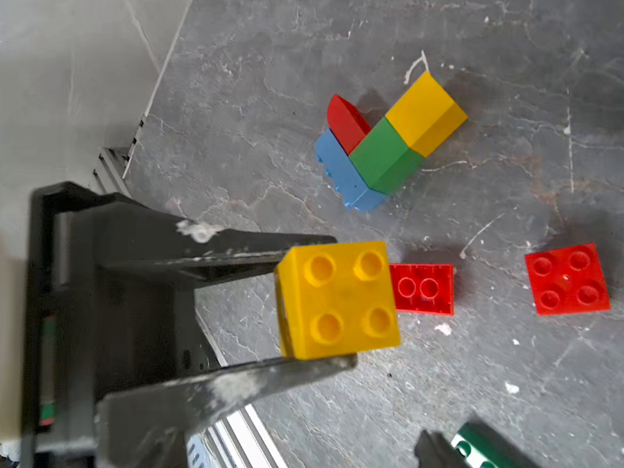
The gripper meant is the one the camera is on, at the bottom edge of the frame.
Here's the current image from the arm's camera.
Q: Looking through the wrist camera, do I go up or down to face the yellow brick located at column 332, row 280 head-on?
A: The answer is up.
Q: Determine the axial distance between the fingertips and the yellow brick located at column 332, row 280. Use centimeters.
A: Around 4 cm to go.
